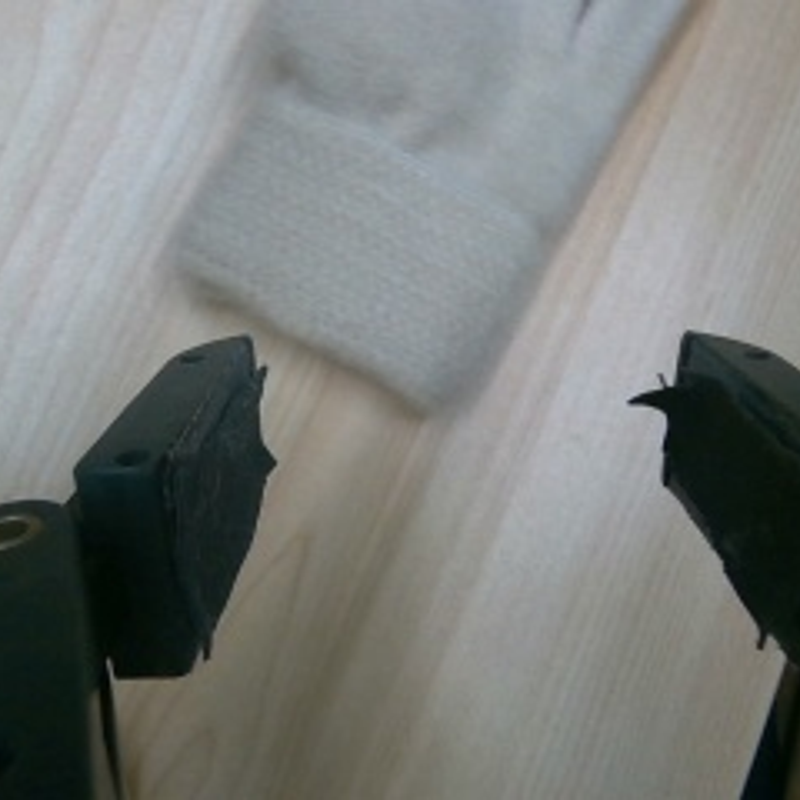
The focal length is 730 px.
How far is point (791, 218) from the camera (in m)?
0.201
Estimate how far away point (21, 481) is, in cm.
16.4
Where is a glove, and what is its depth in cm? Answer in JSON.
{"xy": [388, 198], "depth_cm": 16.6}
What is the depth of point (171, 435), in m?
0.077
